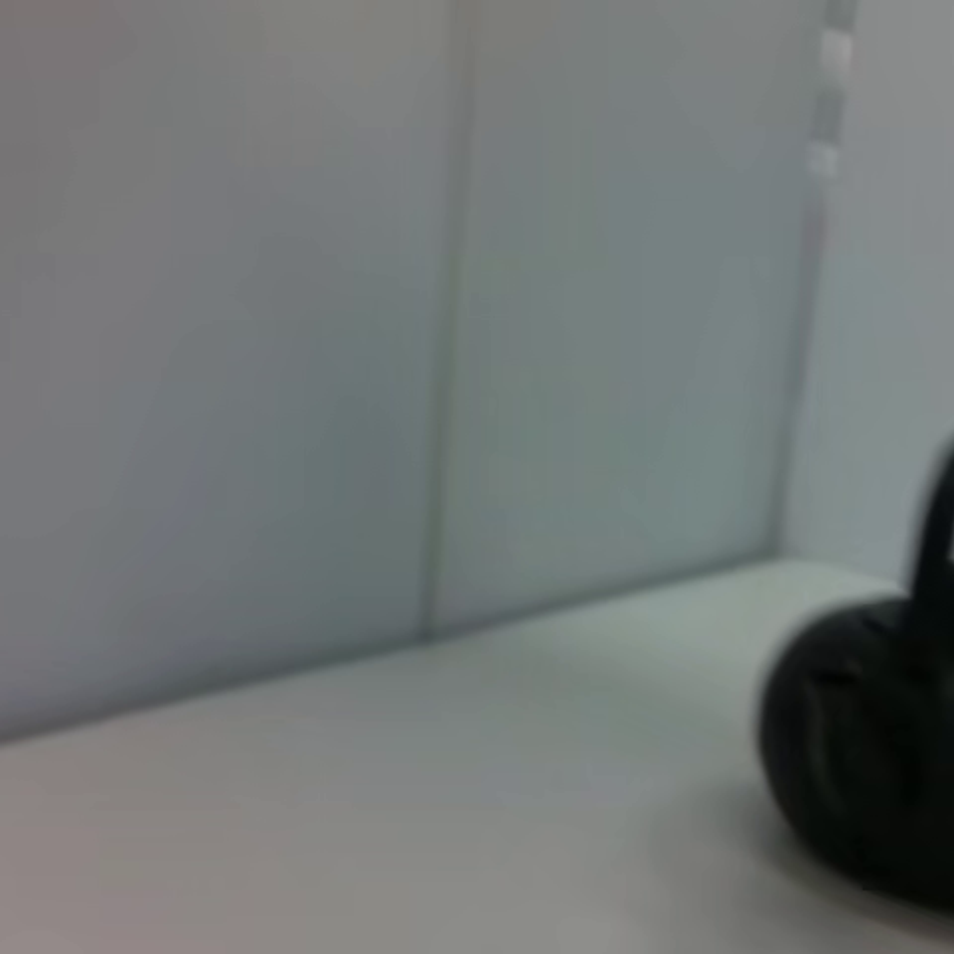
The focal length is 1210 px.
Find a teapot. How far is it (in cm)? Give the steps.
Location: (941, 778)
Edges: (937, 472), (937, 909)
Apparent size = 909 − 472 = 437 px
Real size ≈ 14.7 cm
Distance from the camera = focal length × real size ÷ apparent size = 1210 × 14.7 ÷ 437 = 40.7 cm
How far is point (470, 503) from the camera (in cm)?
66.2
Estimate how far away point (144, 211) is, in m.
0.480
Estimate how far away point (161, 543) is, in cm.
51.6
